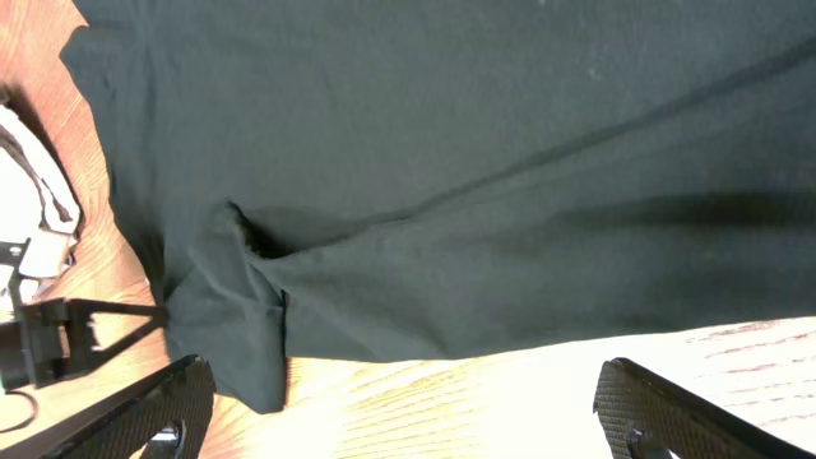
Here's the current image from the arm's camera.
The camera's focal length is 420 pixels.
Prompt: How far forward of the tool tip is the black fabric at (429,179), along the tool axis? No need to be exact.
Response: About 19 cm.

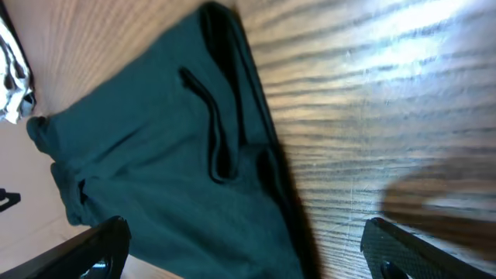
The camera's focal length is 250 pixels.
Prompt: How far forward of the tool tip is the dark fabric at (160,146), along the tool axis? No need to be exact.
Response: About 11 cm.

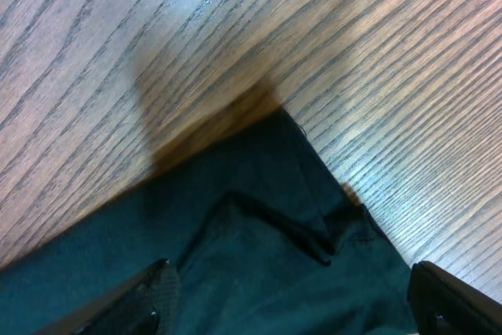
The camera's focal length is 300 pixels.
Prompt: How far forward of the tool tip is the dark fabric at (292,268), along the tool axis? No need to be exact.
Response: About 7 cm.

